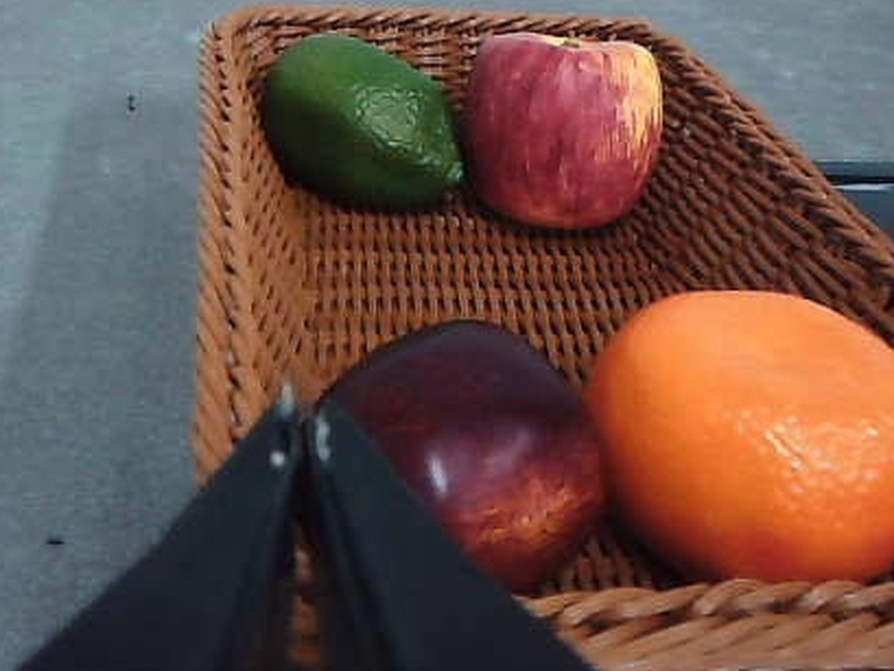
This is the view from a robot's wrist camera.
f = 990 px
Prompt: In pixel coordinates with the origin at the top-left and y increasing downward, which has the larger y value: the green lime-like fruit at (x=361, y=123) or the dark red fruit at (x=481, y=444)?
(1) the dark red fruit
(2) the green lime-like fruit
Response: 1

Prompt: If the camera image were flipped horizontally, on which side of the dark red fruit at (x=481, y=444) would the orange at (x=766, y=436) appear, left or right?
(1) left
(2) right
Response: 1

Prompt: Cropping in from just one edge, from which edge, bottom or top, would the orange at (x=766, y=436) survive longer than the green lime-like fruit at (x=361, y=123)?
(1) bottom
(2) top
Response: 2

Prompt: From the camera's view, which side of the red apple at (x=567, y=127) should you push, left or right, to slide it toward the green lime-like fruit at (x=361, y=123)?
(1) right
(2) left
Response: 1

